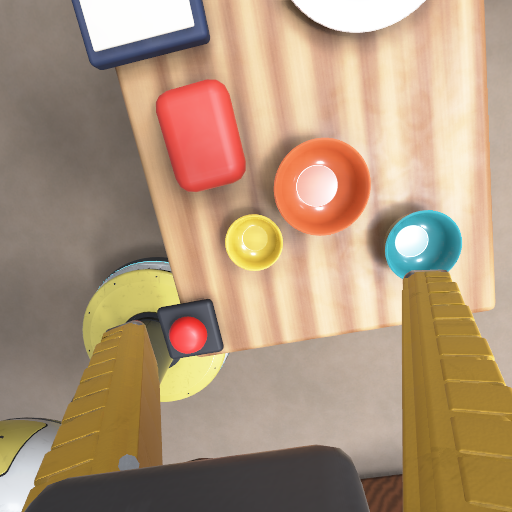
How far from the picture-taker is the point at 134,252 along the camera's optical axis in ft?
4.106

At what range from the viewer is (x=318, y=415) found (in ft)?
4.564

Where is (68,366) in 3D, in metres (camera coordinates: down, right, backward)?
(0.449, -0.762, -1.388)

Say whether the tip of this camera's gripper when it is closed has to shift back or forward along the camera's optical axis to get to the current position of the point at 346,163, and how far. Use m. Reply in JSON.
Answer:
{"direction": "forward", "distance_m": 0.209}

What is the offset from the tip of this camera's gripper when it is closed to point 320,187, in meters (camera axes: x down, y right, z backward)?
(-0.112, 0.066, -0.229)

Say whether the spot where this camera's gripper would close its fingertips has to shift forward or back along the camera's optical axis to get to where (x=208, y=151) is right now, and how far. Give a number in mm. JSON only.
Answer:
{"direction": "forward", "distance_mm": 193}

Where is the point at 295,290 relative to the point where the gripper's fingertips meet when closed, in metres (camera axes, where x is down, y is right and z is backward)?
(0.012, 0.042, -0.269)

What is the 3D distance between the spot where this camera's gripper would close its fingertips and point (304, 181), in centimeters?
26.1

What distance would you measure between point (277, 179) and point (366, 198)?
0.310 feet

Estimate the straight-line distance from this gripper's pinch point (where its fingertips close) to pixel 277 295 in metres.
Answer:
0.273

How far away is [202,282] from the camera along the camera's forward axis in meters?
0.438

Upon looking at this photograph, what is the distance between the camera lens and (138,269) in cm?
102.9

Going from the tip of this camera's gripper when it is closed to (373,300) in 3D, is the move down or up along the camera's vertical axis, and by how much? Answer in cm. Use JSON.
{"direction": "down", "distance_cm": 2.4}

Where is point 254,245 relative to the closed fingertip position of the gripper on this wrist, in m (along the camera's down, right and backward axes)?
(-0.045, -0.010, -0.250)

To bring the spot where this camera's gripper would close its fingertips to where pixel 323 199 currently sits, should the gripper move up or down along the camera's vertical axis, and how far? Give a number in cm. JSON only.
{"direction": "up", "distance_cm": 9.8}

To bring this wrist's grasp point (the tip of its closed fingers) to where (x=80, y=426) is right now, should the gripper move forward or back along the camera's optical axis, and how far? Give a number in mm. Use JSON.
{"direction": "back", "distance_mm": 73}

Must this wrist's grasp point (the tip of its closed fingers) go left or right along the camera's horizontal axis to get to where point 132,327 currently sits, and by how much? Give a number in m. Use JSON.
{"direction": "left", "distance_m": 0.066}

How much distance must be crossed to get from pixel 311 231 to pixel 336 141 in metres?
0.094

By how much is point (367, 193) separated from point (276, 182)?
0.095 meters

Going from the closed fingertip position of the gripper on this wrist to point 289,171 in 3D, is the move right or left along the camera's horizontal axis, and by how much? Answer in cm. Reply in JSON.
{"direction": "right", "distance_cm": 2.9}
